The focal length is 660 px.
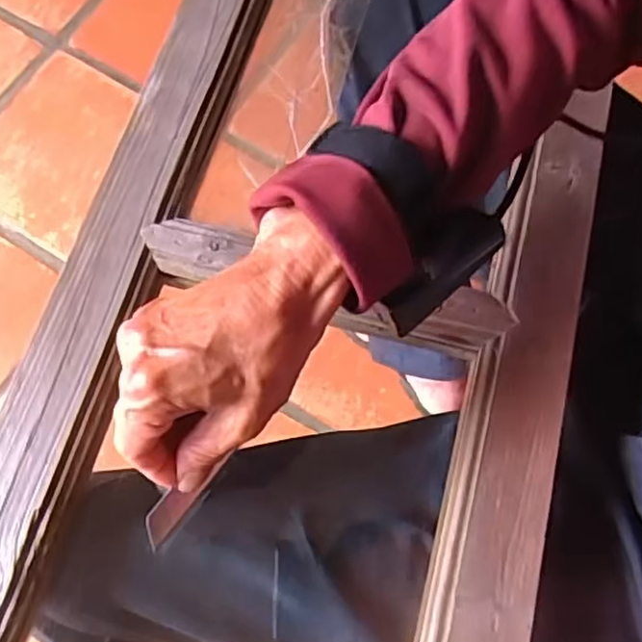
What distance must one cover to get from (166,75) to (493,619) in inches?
15.02

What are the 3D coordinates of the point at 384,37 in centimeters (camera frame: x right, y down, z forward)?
(4.6, -21.0, 53.1)

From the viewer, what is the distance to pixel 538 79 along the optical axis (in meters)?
0.31

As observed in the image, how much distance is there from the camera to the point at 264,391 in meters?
0.28

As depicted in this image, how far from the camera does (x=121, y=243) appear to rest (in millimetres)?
399

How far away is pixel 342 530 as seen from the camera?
376 mm

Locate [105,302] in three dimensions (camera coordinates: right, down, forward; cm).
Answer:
(-12.6, -0.8, 38.5)

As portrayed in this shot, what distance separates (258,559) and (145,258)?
0.19m

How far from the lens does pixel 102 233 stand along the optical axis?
0.40m

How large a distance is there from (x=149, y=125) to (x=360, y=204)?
21.6 cm

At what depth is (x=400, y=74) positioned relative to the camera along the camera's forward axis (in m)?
0.30

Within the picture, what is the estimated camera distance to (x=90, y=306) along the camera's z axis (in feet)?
1.26

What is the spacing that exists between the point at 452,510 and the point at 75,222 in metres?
0.80

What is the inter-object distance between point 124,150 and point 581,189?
0.933ft

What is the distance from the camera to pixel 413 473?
0.44 meters

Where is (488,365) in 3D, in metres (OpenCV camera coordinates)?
(0.093, 0.027, 0.373)

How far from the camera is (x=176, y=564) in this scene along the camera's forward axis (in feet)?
1.12
